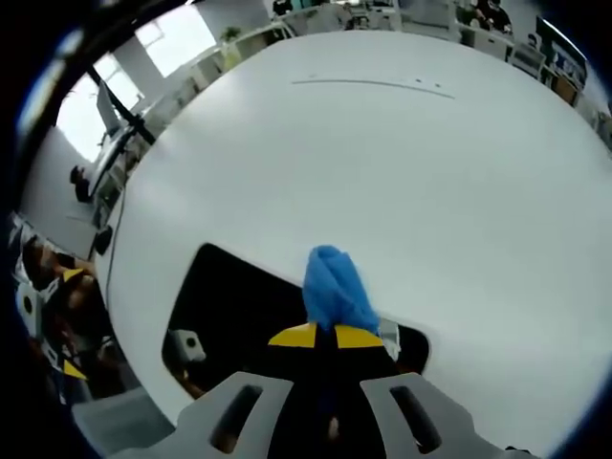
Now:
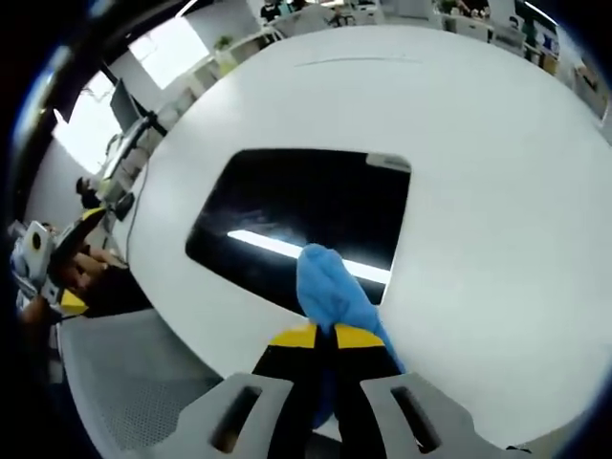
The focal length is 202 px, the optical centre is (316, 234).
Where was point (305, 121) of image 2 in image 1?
[295, 212]
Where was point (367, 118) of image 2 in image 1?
[389, 229]
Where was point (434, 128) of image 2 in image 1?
[478, 263]
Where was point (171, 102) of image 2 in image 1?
[173, 91]
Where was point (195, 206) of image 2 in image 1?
[165, 302]
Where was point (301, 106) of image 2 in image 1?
[293, 172]
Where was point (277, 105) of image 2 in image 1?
[262, 158]
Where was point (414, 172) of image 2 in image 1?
[431, 352]
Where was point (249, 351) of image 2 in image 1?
out of view
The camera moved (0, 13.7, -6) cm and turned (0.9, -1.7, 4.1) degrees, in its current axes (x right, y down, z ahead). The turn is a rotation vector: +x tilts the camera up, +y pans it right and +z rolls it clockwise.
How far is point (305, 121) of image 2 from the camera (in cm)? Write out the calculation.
Same point in image 1: (295, 212)
Lens distortion: too large to triangulate
Depth by eye: about 24.4 cm
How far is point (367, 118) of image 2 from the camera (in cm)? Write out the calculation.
Same point in image 1: (389, 229)
Lens distortion: too large to triangulate
Depth by eye: about 21.4 cm
